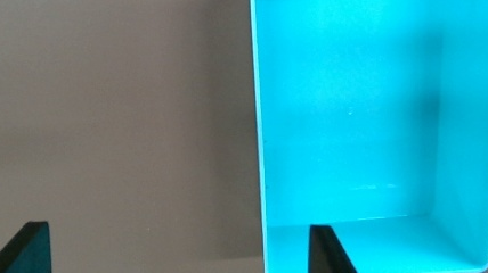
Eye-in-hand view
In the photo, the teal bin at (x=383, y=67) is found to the right of the gripper.
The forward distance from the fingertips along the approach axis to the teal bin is 35.2 centimetres.
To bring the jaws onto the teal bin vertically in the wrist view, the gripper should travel 2.7 centimetres up.
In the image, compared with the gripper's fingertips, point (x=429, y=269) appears lower.
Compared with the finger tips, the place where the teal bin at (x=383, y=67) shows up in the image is higher.
